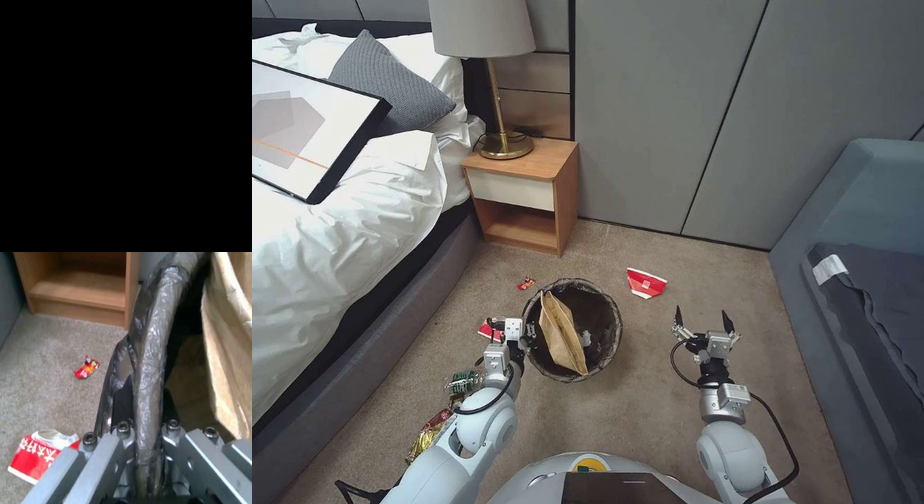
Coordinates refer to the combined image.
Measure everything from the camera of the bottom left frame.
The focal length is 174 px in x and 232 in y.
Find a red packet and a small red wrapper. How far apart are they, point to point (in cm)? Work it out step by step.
Red packet: at (42, 456), depth ≈ 37.0 cm
Small red wrapper: at (87, 369), depth ≈ 52.6 cm
Offset in the image plane ≈ 15.9 cm
Depth offset = 52.6 − 37.0 = 15.6 cm
Straight-line distance = √(offset in the image plane² + depth offset²) = √(15.9² + 15.6²) = 22.3 cm
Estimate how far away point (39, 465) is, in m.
0.364
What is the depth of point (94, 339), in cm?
61.4
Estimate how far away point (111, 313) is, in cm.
65.5
